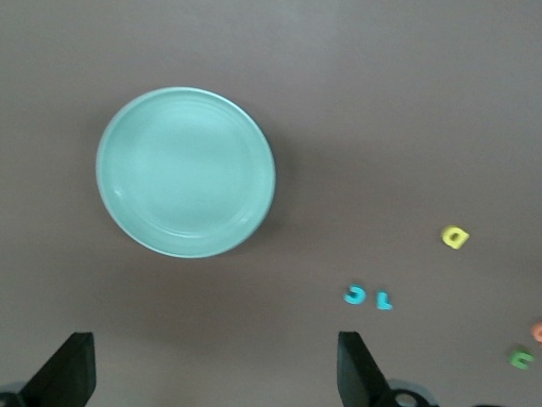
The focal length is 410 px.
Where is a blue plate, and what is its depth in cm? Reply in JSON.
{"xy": [187, 169], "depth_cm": 48.0}
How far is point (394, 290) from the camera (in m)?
0.524
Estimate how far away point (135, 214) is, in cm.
48.9
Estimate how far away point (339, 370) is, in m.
0.152
